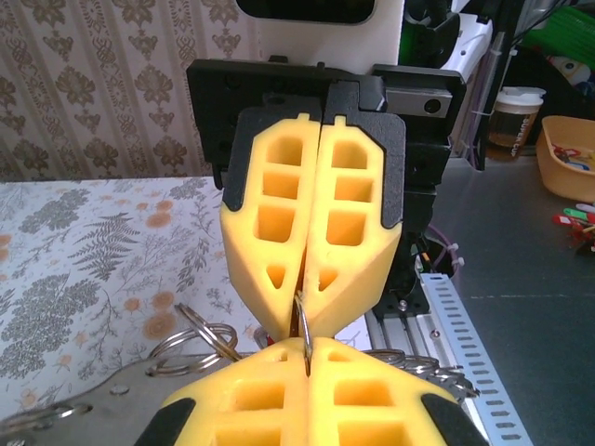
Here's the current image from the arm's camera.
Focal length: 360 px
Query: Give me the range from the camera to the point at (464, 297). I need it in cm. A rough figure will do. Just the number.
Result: 48
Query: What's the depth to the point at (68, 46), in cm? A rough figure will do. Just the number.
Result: 61
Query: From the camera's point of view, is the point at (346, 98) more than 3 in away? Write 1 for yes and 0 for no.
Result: 1
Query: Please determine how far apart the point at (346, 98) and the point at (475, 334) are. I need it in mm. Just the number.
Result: 413
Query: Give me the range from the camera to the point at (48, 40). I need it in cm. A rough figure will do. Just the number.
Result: 61
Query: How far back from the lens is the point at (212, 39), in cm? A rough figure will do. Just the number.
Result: 62
